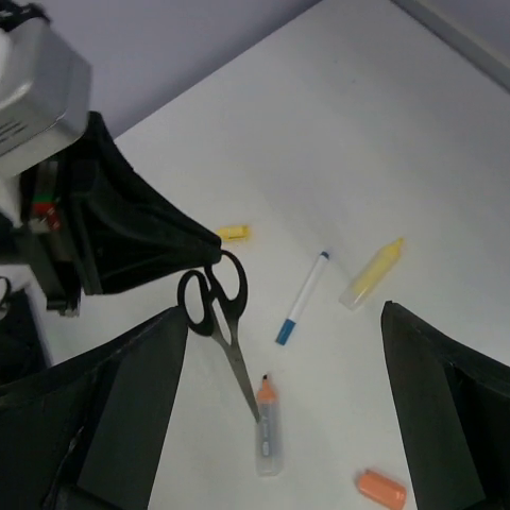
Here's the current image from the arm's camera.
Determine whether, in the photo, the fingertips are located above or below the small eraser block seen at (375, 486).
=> Above
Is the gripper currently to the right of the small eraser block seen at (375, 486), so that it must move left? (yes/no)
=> No
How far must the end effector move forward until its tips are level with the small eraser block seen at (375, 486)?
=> 0.008 metres
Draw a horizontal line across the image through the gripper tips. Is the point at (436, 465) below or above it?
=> Below
